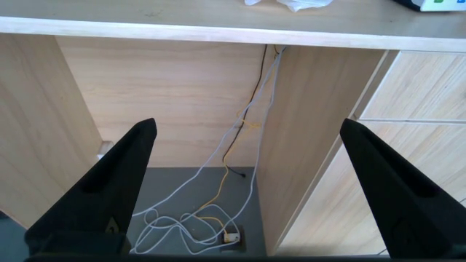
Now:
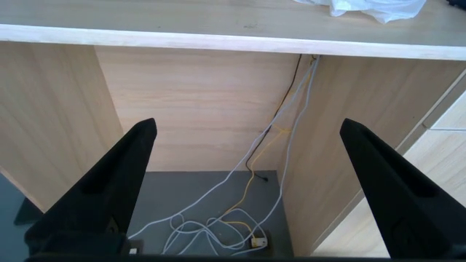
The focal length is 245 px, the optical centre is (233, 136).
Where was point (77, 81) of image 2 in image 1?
[35, 75]
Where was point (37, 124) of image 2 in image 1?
out of view
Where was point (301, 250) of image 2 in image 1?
[271, 245]
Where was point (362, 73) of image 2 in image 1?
[313, 65]
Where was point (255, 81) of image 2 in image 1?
[222, 76]
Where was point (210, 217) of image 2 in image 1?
[185, 212]
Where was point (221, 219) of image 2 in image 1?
[195, 214]
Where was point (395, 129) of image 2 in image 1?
[335, 121]
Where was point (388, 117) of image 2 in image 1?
[330, 109]
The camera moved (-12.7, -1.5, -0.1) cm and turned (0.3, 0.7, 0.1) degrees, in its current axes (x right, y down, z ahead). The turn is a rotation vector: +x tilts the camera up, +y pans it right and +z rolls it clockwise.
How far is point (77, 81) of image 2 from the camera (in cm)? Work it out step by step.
Match in image 1: (35, 75)
Lens distortion: small
Corrected for the turn = (35, 75) rotated by (-0.3, -0.7, -0.1) degrees = (30, 76)
Shift in x = 30 - 77 = -47 px
Pixels from centre = 30 - 233 = -203 px
Depth = (focal length * move right - pixels from centre * move ahead) / shift = (245 * (-12.7) - (-203) * (-0.1)) / (-47) = (-3111.5 - 20.3) / (-47) = -3131.8 / (-47) = 66.6 cm
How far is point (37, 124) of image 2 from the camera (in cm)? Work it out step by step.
Match in image 1: out of view, so can't triangulate
Estimated depth: about 52.4 cm
